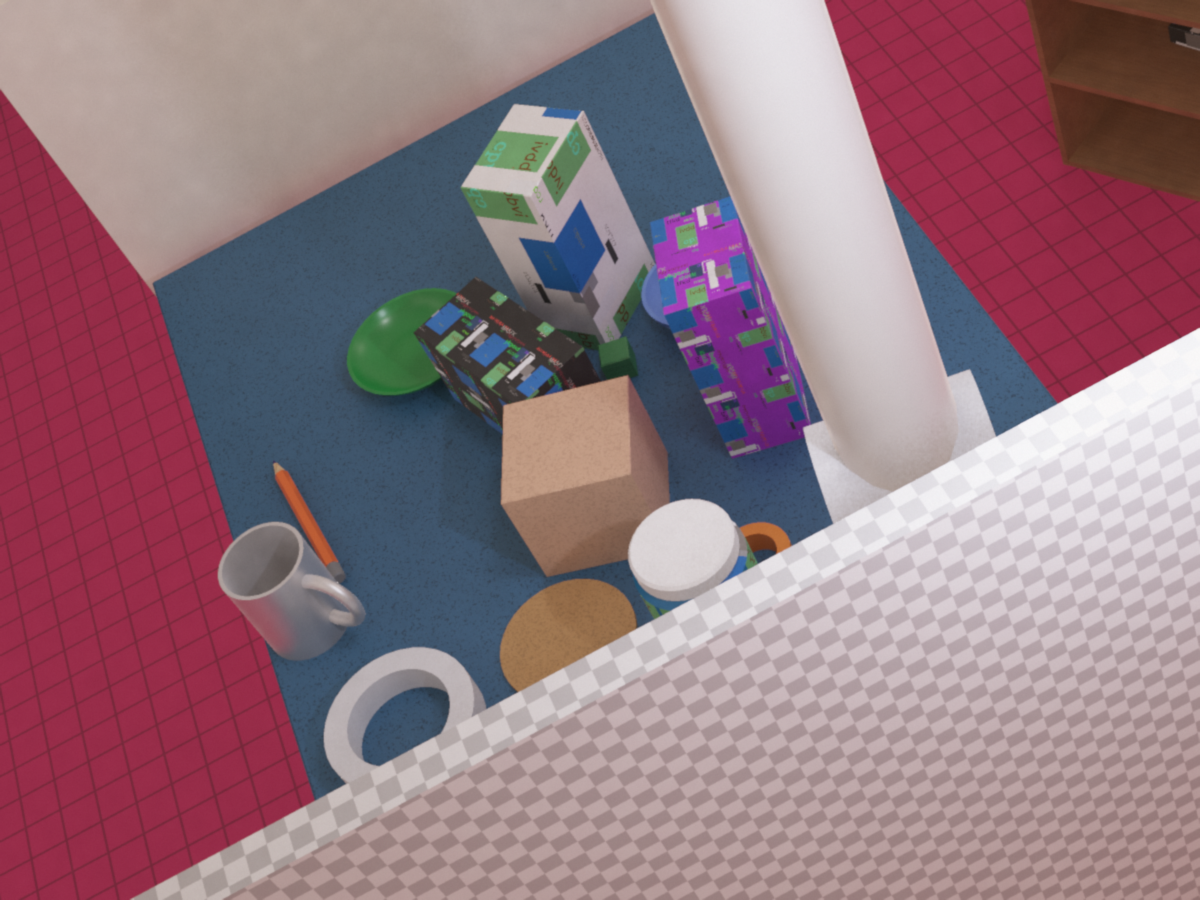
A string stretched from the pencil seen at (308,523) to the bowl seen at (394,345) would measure 0.18m.
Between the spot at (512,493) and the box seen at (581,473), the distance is 0.05m.
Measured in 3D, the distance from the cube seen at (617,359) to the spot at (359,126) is 0.43m.
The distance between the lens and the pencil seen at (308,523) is 1.53m.
